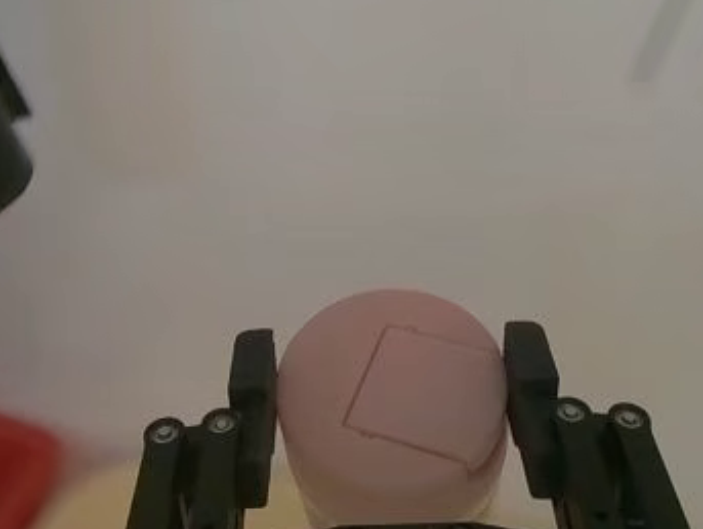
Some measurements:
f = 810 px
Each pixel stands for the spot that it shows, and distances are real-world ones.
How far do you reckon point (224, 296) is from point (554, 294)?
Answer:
About 5.9 inches.
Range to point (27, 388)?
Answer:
About 17.2 inches.
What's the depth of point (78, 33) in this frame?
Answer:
About 12.8 inches.
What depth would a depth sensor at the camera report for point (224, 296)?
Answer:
About 15.1 inches.
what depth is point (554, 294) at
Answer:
About 13.4 inches.
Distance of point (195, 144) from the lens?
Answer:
About 13.4 inches.
